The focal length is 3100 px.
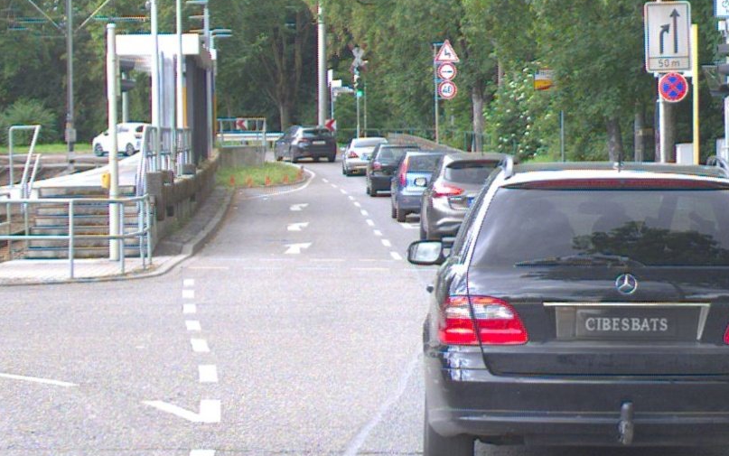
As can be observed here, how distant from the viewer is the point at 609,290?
1301 centimetres

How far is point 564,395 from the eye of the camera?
13.1 meters

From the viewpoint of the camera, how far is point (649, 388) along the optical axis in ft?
42.6

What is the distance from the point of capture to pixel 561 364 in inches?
512

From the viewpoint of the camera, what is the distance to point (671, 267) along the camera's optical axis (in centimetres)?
1297

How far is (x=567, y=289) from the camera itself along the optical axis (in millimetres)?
13135

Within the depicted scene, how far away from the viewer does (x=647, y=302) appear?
12.9 m

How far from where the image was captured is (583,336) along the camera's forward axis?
1300 cm

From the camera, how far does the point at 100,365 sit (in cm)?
2190

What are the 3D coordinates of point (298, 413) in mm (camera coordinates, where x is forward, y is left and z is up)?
(18027, 383, -1067)
